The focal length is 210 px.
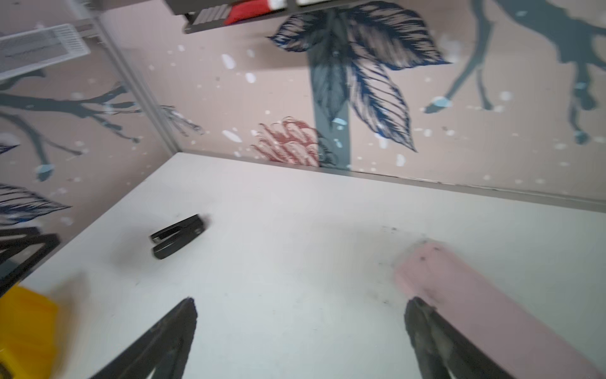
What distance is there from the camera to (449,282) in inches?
11.15

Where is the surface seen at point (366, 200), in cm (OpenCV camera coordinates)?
(13.4, 2.9, 44.5)

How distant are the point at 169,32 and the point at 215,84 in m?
0.144

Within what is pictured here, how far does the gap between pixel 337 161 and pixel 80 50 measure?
2.045ft

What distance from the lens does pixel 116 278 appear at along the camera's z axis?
0.421 meters

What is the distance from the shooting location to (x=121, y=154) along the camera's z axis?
25.57 inches

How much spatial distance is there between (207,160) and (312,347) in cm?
57.0

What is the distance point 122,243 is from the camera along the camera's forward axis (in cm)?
48.2

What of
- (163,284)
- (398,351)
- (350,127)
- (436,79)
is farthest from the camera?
(350,127)

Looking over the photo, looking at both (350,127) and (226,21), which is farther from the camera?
(350,127)

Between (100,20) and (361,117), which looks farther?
(100,20)

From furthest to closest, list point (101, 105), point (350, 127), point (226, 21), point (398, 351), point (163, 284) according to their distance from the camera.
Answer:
point (101, 105), point (350, 127), point (163, 284), point (226, 21), point (398, 351)

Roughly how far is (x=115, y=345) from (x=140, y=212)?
303mm

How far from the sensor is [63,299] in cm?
40.6

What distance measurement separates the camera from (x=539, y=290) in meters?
0.284

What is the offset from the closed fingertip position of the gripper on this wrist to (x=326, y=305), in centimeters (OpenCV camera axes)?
(3.8, 11.7, 22.5)

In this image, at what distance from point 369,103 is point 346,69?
0.079 meters

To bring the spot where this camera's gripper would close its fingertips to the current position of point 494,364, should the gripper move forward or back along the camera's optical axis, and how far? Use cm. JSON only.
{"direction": "back", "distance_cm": 3.5}

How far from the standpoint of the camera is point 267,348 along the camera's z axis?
294 mm

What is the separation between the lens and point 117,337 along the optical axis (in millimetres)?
340

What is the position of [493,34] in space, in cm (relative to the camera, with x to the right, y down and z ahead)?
(27.6, -20.5, 30.6)

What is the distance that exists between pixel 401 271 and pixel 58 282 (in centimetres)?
66.5

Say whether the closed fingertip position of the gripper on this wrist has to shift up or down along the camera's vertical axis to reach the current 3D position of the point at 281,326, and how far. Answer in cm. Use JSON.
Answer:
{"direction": "down", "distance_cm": 14.1}

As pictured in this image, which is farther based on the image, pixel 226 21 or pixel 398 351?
pixel 226 21

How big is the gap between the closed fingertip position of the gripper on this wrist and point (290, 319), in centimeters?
25.8

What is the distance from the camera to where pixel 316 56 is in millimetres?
421

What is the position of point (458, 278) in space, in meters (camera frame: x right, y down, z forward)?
(0.209, 0.116, 0.284)
